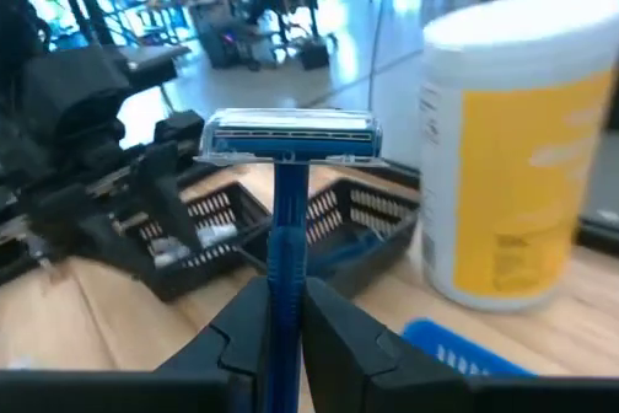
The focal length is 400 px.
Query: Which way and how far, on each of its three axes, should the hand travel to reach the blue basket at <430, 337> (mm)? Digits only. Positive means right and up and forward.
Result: [106, -106, 122]
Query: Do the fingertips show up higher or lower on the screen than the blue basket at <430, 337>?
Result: higher
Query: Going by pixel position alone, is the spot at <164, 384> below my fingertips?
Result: yes
